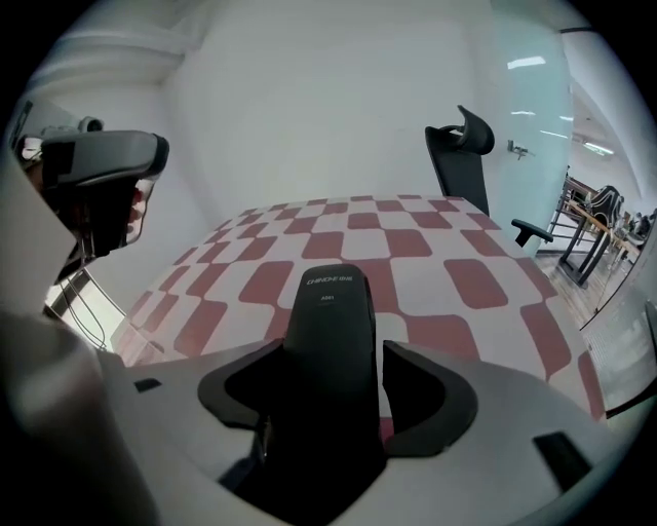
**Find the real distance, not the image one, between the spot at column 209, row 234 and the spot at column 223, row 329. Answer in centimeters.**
It's about 42.1 cm.

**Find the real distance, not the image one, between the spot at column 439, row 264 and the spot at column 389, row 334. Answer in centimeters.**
It's about 12.6 cm.

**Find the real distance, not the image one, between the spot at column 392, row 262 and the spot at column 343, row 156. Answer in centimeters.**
It's about 89.0 cm.

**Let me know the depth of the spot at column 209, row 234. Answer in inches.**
16.8 in.

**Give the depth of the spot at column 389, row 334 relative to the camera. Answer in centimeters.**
It's roughly 12.9 cm from the lens.

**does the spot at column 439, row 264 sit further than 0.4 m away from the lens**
no

